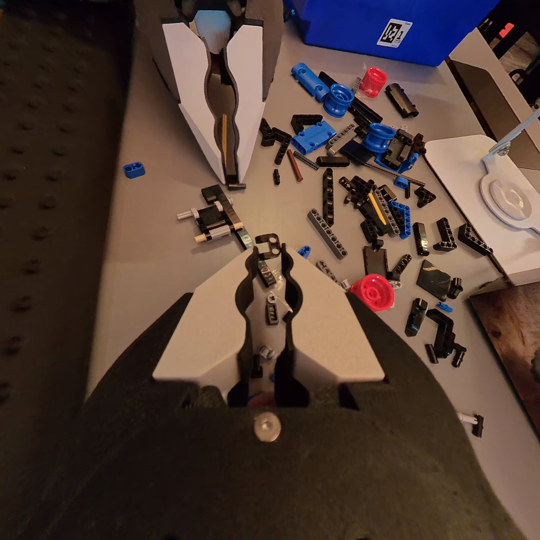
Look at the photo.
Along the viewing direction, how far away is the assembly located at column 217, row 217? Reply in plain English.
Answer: 186 mm.
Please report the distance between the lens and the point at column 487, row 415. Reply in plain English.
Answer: Approximately 191 mm.
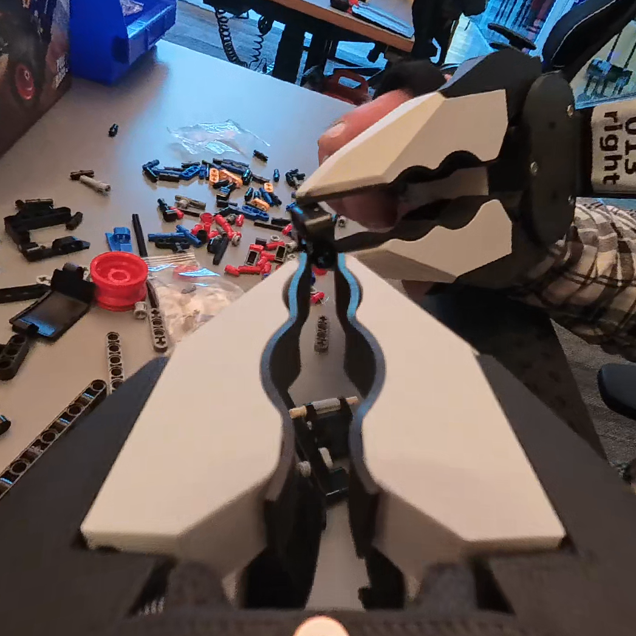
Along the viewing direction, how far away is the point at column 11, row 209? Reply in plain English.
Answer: 321 mm.
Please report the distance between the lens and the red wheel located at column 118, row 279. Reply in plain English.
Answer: Approximately 280 mm.
